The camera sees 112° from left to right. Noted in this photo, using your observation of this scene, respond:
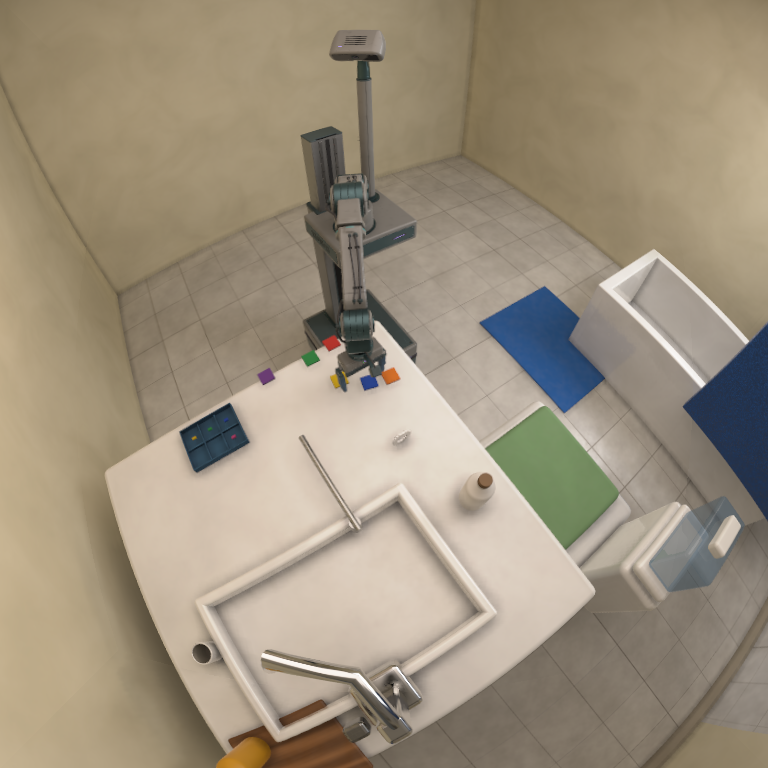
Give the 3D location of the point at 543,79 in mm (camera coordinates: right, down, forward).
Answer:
(1255, -2396, 2261)

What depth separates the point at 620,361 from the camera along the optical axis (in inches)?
78.30

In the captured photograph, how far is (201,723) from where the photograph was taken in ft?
2.614

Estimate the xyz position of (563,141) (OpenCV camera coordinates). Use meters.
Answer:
(1.436, -1.940, 2.502)

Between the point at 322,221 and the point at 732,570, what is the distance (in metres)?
2.883

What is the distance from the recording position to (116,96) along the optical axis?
61.27 inches

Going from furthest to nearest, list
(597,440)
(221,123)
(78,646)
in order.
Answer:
1. (221,123)
2. (597,440)
3. (78,646)

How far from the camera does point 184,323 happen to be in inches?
96.13

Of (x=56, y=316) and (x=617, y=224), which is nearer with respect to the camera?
(x=56, y=316)

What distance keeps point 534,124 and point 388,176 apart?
4.686ft

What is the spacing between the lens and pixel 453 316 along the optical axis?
242.1cm

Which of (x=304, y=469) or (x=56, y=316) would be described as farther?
(x=56, y=316)

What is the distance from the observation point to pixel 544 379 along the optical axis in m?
2.160

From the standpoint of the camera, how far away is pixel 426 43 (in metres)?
2.374

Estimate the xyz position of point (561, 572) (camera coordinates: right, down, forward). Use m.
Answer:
(0.444, 0.472, 0.837)

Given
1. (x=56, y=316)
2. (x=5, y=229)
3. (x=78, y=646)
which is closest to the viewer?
(x=78, y=646)

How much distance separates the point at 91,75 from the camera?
1.344 meters

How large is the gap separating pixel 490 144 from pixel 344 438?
11.250 feet

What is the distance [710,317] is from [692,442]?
839 millimetres

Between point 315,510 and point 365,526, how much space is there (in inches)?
5.19

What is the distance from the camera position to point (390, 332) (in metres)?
2.042

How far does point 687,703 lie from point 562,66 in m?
4.189

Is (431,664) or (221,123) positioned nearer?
(431,664)
